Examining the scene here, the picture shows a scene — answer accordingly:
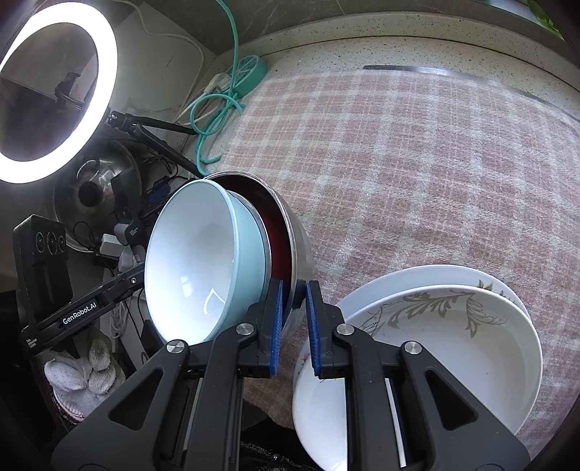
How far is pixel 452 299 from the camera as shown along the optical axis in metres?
0.099

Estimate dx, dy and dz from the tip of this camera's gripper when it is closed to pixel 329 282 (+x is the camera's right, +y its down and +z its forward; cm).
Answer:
(3.2, 0.9, 5.6)

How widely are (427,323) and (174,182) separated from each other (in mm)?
490

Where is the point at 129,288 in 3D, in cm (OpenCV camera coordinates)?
(-13.0, 4.8, 14.0)

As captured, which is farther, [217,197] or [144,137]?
[144,137]

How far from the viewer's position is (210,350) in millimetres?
71

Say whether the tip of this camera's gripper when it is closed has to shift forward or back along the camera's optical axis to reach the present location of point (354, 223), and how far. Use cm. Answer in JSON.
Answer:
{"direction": "forward", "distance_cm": 5.7}

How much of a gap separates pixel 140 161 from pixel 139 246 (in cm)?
28.5

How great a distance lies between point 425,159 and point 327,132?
0.349 ft

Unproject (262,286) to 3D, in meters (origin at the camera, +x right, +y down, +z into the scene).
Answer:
(-0.016, 0.031, 0.120)

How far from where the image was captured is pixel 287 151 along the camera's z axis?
0.241 meters

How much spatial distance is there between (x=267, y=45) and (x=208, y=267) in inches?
18.37

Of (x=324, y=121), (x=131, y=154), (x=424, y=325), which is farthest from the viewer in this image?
(x=131, y=154)

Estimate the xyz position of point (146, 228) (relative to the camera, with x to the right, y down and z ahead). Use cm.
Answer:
(-23.8, -0.1, 31.2)

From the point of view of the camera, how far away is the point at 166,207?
0.155 m

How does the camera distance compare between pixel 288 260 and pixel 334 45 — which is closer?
pixel 288 260

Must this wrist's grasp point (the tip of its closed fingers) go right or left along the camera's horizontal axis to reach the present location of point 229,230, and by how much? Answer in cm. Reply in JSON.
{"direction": "left", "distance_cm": 4.3}

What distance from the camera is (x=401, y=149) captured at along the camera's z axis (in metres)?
0.176

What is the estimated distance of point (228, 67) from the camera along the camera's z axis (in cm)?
44.7

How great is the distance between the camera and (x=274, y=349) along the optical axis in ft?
0.232

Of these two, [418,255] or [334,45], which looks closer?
[418,255]

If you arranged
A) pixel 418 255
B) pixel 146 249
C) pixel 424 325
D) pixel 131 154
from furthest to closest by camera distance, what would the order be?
1. pixel 131 154
2. pixel 146 249
3. pixel 418 255
4. pixel 424 325

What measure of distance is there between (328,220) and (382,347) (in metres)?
0.139

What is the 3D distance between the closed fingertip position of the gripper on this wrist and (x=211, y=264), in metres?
0.065

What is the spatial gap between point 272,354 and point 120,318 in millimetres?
655

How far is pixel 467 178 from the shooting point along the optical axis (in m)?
0.140

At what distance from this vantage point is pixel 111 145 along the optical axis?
1.358ft
